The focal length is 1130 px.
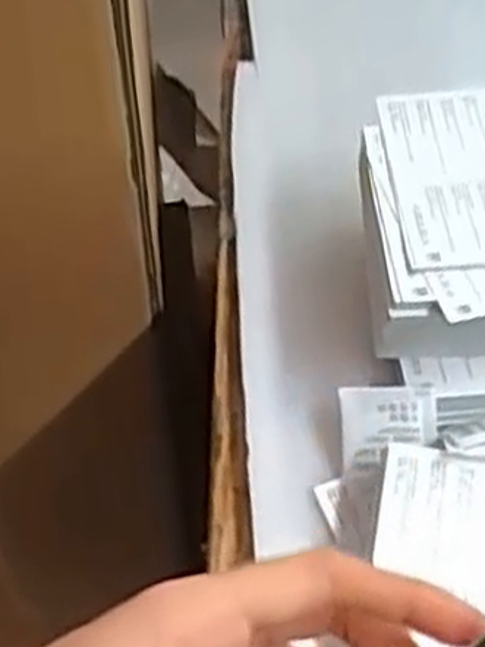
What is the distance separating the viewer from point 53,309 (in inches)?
22.02

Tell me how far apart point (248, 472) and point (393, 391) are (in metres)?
0.070

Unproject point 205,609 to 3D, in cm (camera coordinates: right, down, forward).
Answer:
(-0.9, 7.1, 28.0)

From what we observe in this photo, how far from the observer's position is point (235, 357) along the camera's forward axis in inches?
20.50

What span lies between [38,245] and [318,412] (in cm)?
15.1

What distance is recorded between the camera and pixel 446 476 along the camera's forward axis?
440mm

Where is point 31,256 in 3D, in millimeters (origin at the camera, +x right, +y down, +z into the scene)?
(-98, -31, 529)

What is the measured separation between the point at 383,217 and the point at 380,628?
9.32 inches

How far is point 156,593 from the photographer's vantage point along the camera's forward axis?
28.5cm

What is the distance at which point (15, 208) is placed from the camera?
0.506m

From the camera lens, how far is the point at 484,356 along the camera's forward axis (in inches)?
19.60

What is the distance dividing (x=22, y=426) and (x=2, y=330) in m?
0.085

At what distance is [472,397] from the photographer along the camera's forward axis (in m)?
0.483

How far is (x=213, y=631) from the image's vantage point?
280mm

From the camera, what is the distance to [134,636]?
10.86 inches

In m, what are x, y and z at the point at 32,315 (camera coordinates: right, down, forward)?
(-0.104, -0.004, 0.561)
